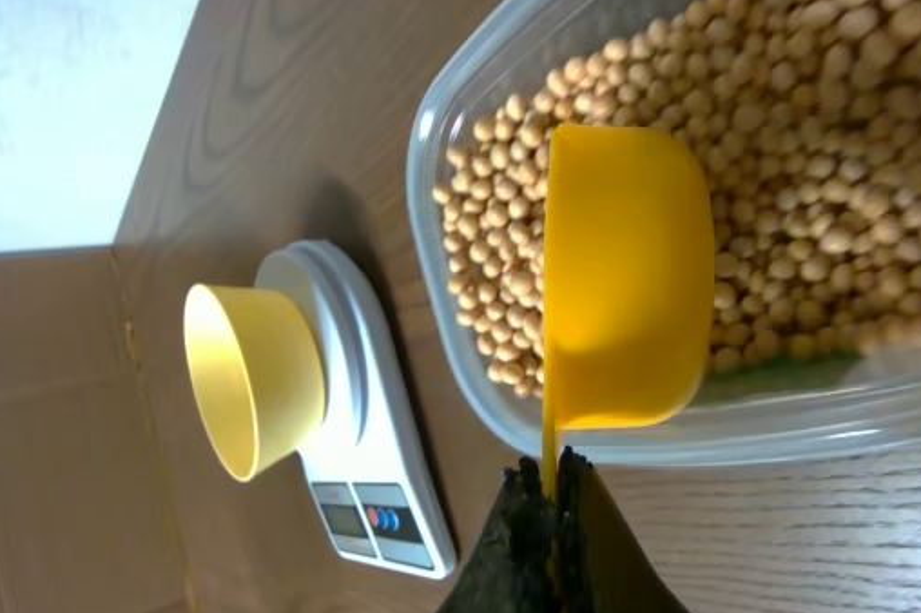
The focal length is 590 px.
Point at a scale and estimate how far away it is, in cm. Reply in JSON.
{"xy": [372, 492], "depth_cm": 36.8}
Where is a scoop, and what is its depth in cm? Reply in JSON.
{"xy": [631, 220], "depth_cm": 10.4}
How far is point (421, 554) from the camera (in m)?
0.345
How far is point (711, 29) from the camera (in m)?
0.138
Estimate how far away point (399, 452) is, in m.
0.334
